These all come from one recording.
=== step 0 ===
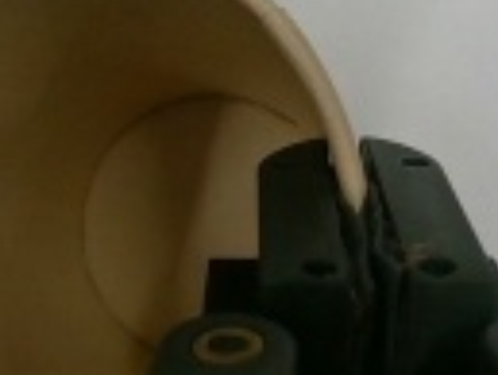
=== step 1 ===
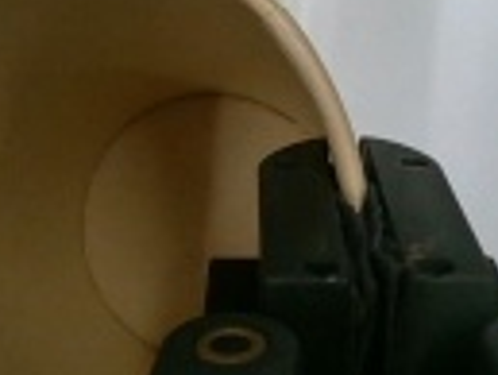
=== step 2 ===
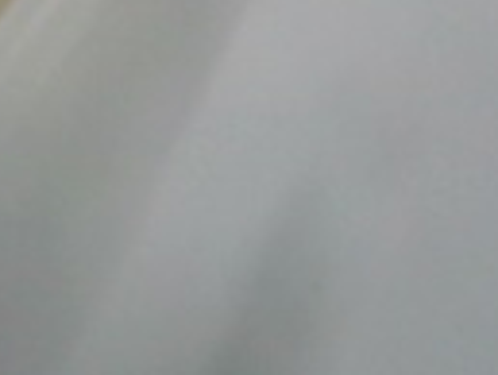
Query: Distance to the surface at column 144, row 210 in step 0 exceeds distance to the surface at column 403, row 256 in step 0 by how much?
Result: Estimated 9.1 centimetres.
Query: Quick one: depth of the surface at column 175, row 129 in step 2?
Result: Its depth is about 26.2 centimetres.
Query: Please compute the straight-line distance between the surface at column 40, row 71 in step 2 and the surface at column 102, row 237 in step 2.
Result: roughly 6.0 centimetres
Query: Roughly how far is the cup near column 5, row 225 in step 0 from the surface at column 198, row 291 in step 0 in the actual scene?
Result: My estimate is 4.8 centimetres.
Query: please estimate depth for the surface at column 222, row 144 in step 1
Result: Maybe 17.2 centimetres.
